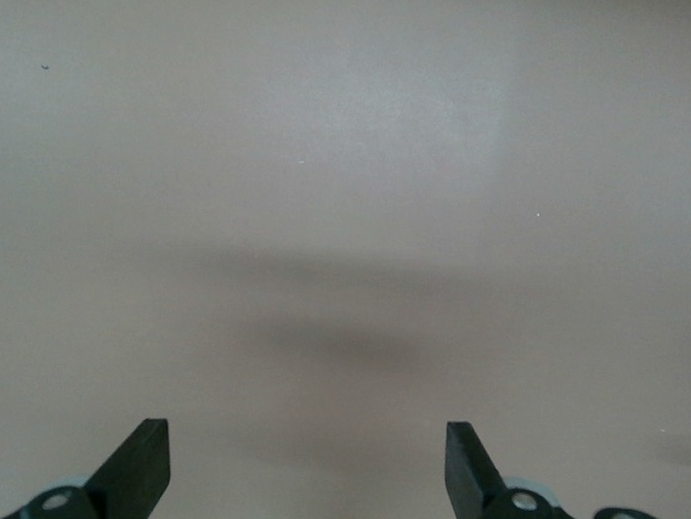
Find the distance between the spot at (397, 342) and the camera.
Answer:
560 millimetres
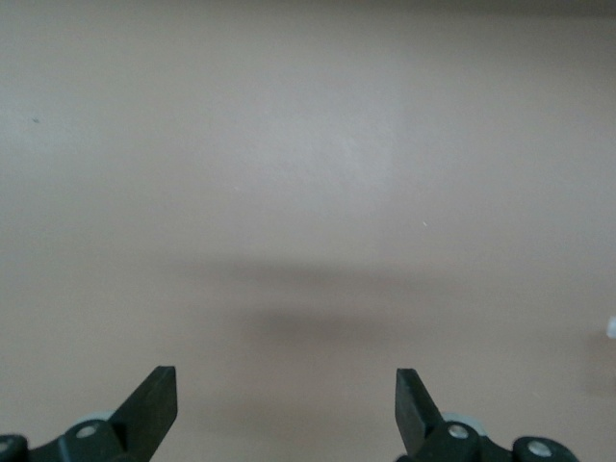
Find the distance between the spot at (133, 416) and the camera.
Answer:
115 millimetres
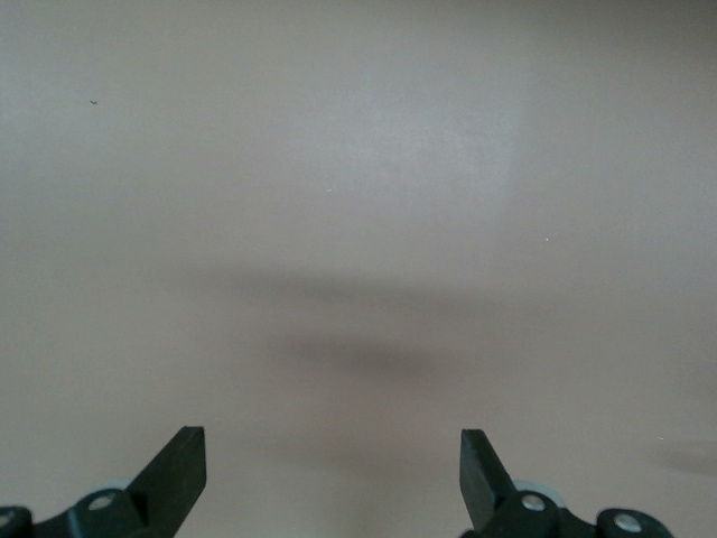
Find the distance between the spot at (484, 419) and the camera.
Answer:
568 millimetres
